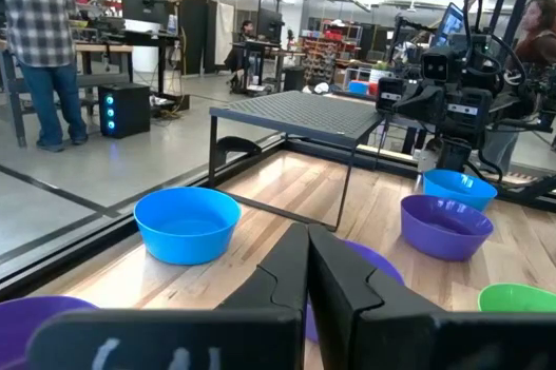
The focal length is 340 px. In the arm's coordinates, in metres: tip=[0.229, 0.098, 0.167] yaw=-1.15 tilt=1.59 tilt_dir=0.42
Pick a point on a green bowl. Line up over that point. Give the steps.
Green bowl: at (503, 296)
Where the gripper would land: below the picture
Gap right in the picture ≈ 0.214 m
Gap up in the picture ≈ 0.168 m
Picture right, in the arm's axes = (cos(yaw), sin(yaw)) = (cos(-1.15), sin(-1.15)) = (0.408, -0.913)
Picture up, in the arm's axes = (-sin(yaw), cos(yaw)) = (0.913, 0.408)
Move = gap right × picture right + gap up × picture up = 0.214 × (0.408, -0.913) + 0.168 × (0.913, 0.408) = (0.241, -0.127) m
Goal = tip + move = (0.229, 0.098) + (0.241, -0.127) = (0.470, -0.029) m
Length of the move = √(0.241² + (-0.127)²) = 0.272 m
Lined up before the move (within 0.02 m)? 0.272 ≥ 0.02, so no
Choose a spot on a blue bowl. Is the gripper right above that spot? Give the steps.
Blue bowl: at (187, 216)
Where the gripper would land: below the picture
Gap right in the picture ≈ -0.112 m
Gap up in the picture ≈ 0.296 m
Picture right, in the arm's axes = (cos(yaw), sin(yaw)) = (cos(-1.15), sin(-1.15)) = (0.408, -0.913)
Picture up, in the arm's axes = (-sin(yaw), cos(yaw)) = (0.913, 0.408)
Move = gap right × picture right + gap up × picture up = -0.112 × (0.408, -0.913) + 0.296 × (0.913, 0.408) = (0.225, 0.223) m
Goal = tip + move = (0.229, 0.098) + (0.225, 0.223) = (0.454, 0.321) m
Length of the move = √(0.225² + 0.223²) = 0.317 m
Lined up (within 0.02 m)? 0.317 ≥ 0.02, so no
